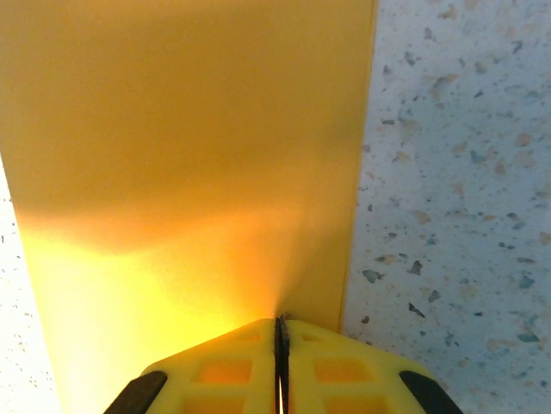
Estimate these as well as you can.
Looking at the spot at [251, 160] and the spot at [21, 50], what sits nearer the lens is the spot at [251, 160].
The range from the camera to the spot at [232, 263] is 0.092 m.
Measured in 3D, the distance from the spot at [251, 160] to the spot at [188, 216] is 0.026 m.
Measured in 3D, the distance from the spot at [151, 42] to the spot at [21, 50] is 0.062 m.
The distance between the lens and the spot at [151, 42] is 0.086 m.
